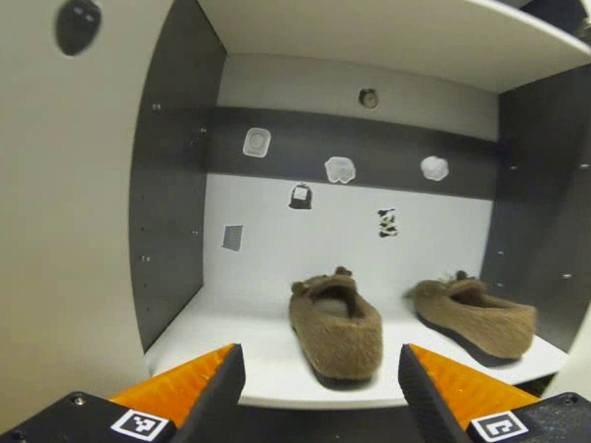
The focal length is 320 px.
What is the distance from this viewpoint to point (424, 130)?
44.9 cm

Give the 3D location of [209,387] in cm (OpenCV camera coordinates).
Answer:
(-3.5, 7.3, 10.3)

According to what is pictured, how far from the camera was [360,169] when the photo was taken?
0.462 metres

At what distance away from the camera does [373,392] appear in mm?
240

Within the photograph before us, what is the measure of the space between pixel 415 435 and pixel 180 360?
1.128 ft

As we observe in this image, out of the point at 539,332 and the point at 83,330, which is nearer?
the point at 83,330

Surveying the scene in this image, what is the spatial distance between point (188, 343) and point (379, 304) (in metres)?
0.305

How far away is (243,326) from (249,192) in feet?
0.731

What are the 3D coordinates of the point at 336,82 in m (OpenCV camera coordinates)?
(0.059, -0.243, 0.435)

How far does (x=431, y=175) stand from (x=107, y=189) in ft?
1.477

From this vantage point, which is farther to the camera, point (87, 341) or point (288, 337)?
point (288, 337)

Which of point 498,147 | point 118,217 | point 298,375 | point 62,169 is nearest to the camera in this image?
point 62,169

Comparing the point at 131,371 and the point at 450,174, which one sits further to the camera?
the point at 450,174

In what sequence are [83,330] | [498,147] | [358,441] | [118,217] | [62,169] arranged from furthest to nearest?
[498,147] > [358,441] > [118,217] > [83,330] > [62,169]

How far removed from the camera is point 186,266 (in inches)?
16.09

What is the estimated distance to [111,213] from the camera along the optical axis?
18.2 cm

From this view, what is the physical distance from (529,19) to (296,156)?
1.286ft

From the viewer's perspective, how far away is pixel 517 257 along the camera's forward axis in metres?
0.389

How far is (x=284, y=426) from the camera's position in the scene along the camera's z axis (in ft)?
1.165

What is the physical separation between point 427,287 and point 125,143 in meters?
0.404

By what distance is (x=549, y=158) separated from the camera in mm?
320

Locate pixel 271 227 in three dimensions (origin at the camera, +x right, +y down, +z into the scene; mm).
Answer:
(-37, 10, 481)

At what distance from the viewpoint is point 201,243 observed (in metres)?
0.472
